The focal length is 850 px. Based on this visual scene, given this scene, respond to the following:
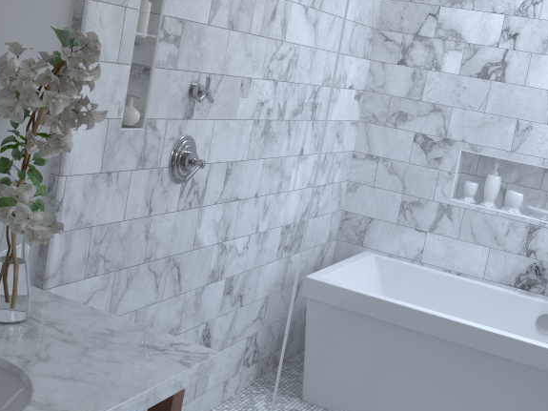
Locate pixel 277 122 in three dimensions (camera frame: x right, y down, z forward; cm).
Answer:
(3, -56, 570)

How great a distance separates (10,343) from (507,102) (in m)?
4.89

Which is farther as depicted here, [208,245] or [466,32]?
[466,32]

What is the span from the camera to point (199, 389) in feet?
16.5

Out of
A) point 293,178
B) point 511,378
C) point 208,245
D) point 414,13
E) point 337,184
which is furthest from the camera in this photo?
point 414,13

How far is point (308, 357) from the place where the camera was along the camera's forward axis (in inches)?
205

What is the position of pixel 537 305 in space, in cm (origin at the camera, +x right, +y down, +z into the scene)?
(167, 63, 549)

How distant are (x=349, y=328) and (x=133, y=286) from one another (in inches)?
51.7

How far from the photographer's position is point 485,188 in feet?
19.4

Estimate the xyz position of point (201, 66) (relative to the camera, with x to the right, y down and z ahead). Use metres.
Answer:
(-0.47, -0.91, 5.46)

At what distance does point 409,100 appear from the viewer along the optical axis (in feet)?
20.7

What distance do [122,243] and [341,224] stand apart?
6.09ft

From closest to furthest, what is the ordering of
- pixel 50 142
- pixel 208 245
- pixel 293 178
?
pixel 50 142 → pixel 208 245 → pixel 293 178

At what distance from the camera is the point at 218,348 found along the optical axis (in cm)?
513

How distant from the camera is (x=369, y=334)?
5.07 meters

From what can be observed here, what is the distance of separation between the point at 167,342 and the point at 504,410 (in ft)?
10.3

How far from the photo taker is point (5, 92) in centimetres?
183

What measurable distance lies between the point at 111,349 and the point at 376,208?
4.31m

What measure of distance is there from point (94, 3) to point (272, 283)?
11.3 feet

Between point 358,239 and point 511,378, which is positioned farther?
point 358,239

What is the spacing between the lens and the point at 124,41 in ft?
17.6

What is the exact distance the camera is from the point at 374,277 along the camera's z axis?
5842 mm

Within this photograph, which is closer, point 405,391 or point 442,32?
point 405,391
